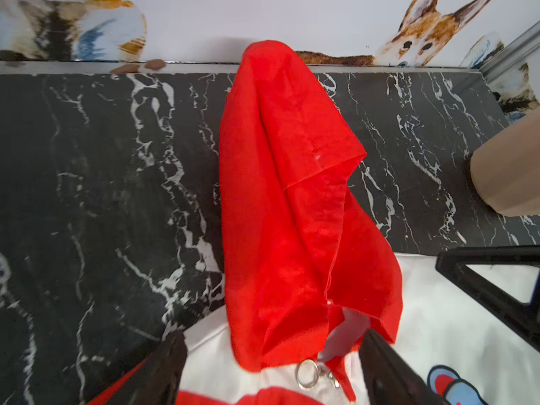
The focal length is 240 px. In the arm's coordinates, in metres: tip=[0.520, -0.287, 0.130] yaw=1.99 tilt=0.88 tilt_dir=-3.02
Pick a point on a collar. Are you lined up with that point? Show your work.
Collar: at (259, 321)
Spot straight below the gripper: (239, 326)
Offset right in the picture ≈ 0.016 m
Offset up in the picture ≈ 0.003 m
Picture right, in the arm's axes = (cos(yaw), sin(yaw)) = (cos(1.99), sin(1.99)) = (-0.407, 0.913)
Picture up, in the arm's axes = (-sin(yaw), cos(yaw)) = (-0.913, -0.407)
Move = offset right * picture right + offset up * picture up = 0.016 * (-0.407, 0.913) + 0.003 * (-0.913, -0.407) = (-0.009, 0.013) m
New position = tip + move = (0.520, -0.287) + (-0.009, 0.013) = (0.511, -0.274) m
Distance to move = sqrt((-0.009)^2 + 0.013^2) = 0.016 m
Lined up (within 0.02 m)? 0.016 < 0.02, so yes
